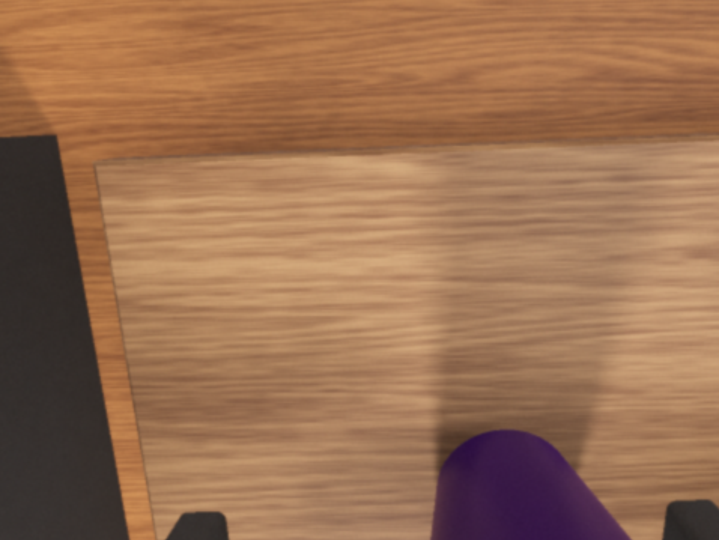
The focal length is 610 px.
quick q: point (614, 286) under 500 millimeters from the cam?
yes
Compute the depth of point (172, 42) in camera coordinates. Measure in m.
Estimated at 0.823 meters.
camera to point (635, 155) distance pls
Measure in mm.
Around 240 millimeters.
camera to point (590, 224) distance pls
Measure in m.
About 0.247 meters.
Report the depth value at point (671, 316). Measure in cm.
It's 25.5 centimeters away.
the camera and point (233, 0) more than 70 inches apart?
no
